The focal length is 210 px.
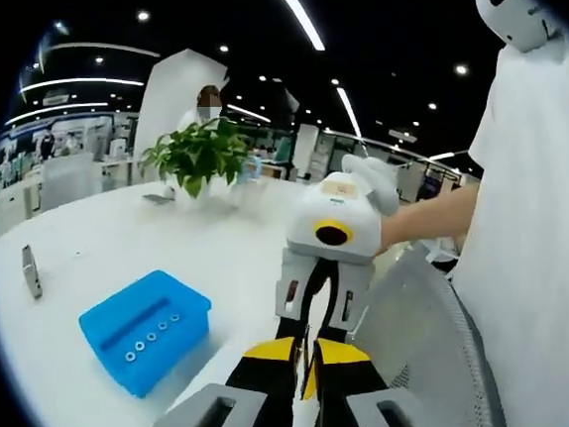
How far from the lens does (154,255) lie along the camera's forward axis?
0.408m

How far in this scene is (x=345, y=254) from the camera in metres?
0.153

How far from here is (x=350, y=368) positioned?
0.067 m

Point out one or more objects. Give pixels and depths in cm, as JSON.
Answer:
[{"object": "blue container", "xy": [172, 354], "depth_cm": 18.1}]

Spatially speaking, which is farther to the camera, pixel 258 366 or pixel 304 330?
pixel 304 330

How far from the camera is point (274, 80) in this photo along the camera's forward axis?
3548 mm

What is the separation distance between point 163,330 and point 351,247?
0.277 metres

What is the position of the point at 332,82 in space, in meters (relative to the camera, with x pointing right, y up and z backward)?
(0.775, 2.371, -3.151)

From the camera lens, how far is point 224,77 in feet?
9.510

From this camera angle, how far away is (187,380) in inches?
6.63

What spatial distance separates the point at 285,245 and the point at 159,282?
36.9 cm

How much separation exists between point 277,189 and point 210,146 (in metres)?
0.724

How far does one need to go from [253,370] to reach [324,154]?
19.002 feet

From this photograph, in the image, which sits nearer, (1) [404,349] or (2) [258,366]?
(2) [258,366]

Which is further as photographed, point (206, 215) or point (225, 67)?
point (225, 67)

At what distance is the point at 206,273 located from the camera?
38.8 cm

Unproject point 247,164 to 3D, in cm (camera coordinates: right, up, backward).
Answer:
(-14.2, 18.5, -77.3)

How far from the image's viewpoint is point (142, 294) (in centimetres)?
23.9
